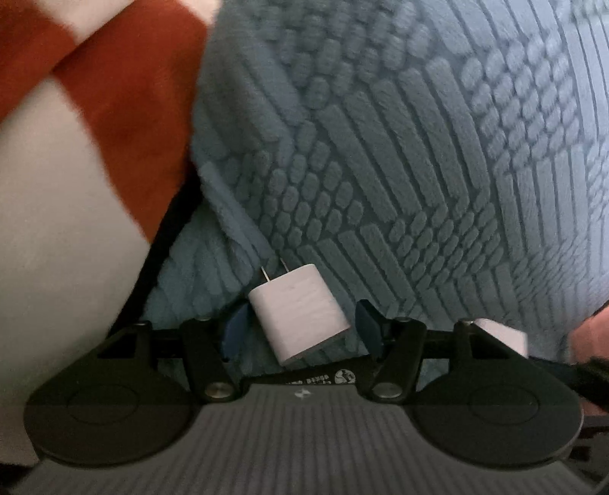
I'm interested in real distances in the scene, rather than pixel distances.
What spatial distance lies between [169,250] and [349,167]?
98 millimetres

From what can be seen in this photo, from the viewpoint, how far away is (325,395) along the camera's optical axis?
0.060 meters

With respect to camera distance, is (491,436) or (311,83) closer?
(491,436)

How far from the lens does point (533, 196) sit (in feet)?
0.353

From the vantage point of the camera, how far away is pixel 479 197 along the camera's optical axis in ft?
0.380

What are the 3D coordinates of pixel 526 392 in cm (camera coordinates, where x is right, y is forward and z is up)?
(5.4, 4.7, -3.7)

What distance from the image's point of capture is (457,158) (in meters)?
0.107

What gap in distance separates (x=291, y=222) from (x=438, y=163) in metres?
0.075

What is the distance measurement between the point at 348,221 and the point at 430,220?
0.133 feet

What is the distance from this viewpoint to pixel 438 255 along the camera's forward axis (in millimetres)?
139

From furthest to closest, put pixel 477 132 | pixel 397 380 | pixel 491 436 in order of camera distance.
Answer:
pixel 477 132 → pixel 397 380 → pixel 491 436

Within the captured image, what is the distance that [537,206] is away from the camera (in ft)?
0.361

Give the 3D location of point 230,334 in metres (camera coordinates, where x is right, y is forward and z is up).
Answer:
(-0.027, 0.100, -0.035)

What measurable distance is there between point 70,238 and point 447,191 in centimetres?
16.1

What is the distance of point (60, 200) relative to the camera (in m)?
0.076

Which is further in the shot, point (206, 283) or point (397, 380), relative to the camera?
point (206, 283)

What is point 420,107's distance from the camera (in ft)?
0.318

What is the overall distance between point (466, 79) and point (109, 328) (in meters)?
0.193

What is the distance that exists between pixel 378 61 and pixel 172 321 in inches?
5.84

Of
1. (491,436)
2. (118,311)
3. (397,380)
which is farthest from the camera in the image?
(118,311)

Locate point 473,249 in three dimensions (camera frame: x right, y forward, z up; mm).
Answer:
(90, 133, -4)

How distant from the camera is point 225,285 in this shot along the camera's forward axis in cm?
14.4
